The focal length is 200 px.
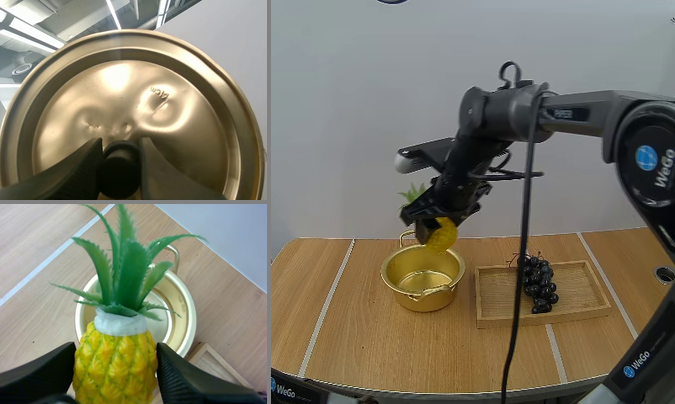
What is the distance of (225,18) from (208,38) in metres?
0.059

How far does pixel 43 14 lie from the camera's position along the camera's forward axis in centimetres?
280.8

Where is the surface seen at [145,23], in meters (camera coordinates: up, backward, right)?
(1.551, -3.990, 0.245)

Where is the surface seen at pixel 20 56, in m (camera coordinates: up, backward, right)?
(0.731, -3.401, -1.892)

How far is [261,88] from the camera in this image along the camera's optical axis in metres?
0.379

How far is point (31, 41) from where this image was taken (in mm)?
2254

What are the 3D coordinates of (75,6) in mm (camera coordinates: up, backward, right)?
(1374, -2954, -854)

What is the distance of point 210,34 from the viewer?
0.437 m

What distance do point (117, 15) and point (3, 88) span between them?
7.759 ft

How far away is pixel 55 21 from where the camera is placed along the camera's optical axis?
306.6cm

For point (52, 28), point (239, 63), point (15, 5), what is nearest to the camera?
point (239, 63)

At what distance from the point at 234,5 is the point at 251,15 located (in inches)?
1.73

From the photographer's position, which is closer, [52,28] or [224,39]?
[224,39]

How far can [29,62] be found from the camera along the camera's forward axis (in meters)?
3.571

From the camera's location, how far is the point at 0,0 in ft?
7.656

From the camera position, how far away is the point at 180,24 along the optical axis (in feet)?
1.516

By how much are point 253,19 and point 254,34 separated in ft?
0.121

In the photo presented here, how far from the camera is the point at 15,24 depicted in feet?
6.061

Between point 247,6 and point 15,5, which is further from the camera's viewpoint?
point 15,5

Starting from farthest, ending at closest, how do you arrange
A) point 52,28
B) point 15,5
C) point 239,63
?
point 52,28 > point 15,5 > point 239,63

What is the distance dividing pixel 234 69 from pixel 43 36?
240.1 cm

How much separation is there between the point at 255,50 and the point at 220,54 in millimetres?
70
